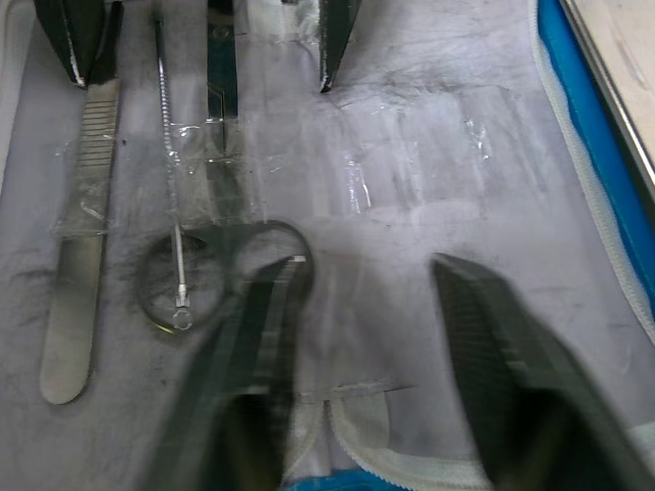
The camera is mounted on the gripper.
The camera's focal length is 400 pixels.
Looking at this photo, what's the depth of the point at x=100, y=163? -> Roughly 11.5 cm
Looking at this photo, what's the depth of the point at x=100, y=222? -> Roughly 10.9 cm
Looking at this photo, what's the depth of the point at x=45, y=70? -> Roughly 12.6 cm
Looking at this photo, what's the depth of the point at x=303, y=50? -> Roughly 13.2 cm
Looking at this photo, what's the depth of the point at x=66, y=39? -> Roughly 11.5 cm
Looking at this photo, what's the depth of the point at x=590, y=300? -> Roughly 10.7 cm
